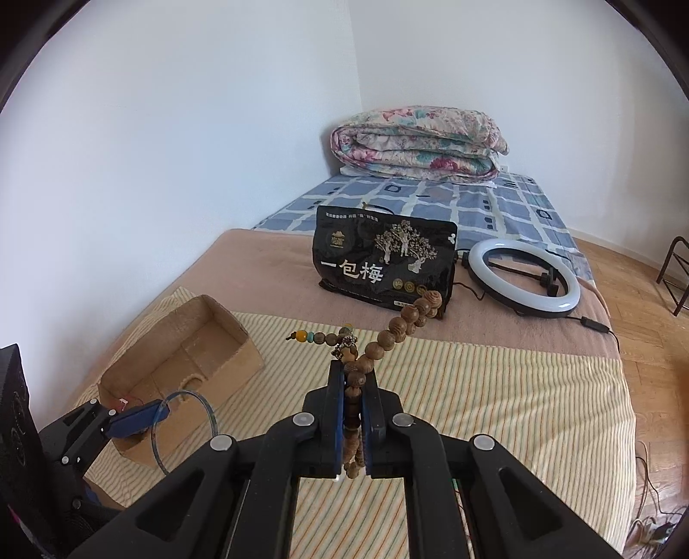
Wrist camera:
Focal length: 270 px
### closer to camera: pixel <346, 385> or pixel <560, 308>?
(a) pixel <560, 308> (b) pixel <346, 385>
(b) pixel <346, 385>

### Distance of pixel <451, 170> relative to pixel <454, 120>?
(a) 223 mm (b) 111 mm
(a) 223 mm

### what depth is pixel <454, 120> at
(a) 786 mm (b) 1303 mm (c) 475 mm
(a) 786 mm

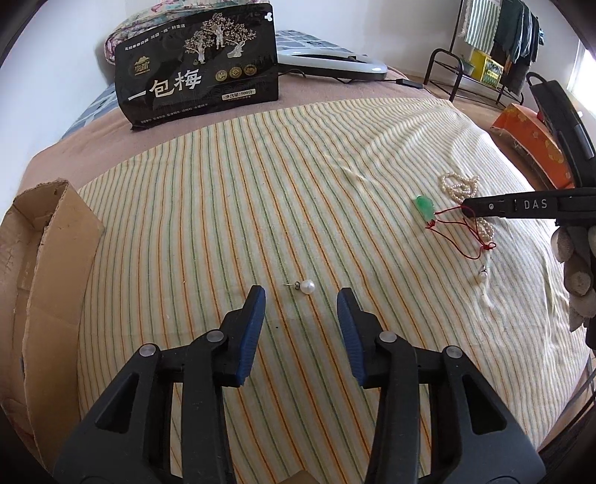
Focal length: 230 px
### closer to camera: pixel <206, 395> or pixel <306, 300>?
(a) pixel <306, 300> (b) pixel <206, 395>
(b) pixel <206, 395>

### Distance of pixel <306, 300> relative to pixel <417, 301>?
(a) 38 mm (b) 76 mm (c) 149 mm (d) 19 mm
(b) 76 mm

### what depth is pixel <357, 190> at
(a) 184 mm (b) 86 mm
(a) 184 mm

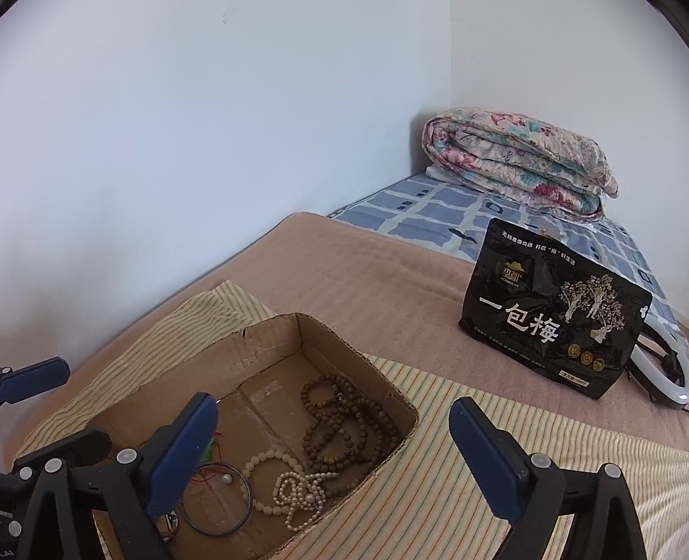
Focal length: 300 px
### closer to camera: pixel <310, 498> or pixel <544, 290>?
(a) pixel <544, 290> (b) pixel <310, 498>
(b) pixel <310, 498>

### Distance of pixel <544, 290> relative to pixel <313, 436>?
(a) 300 mm (b) 178 mm (c) 106 mm
(a) 300 mm

### what depth is pixel <290, 193> at
(a) 418 mm (b) 289 mm (c) 604 mm
(c) 604 mm

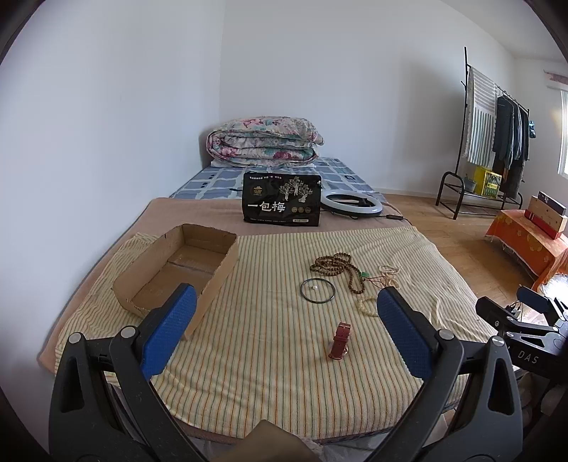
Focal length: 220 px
### closer to camera: pixel <340, 159> or pixel <322, 379>?
(a) pixel <340, 159> (b) pixel <322, 379>
(b) pixel <322, 379>

### Distance of pixel <322, 379> relative to pixel <398, 79>?
(a) 2249 mm (b) 15729 mm (c) 4300 mm (d) 8224 mm
(a) 2249 mm

### what depth is pixel <181, 155> at
(a) 1828 mm (b) 571 mm (c) 1021 mm
(c) 1021 mm

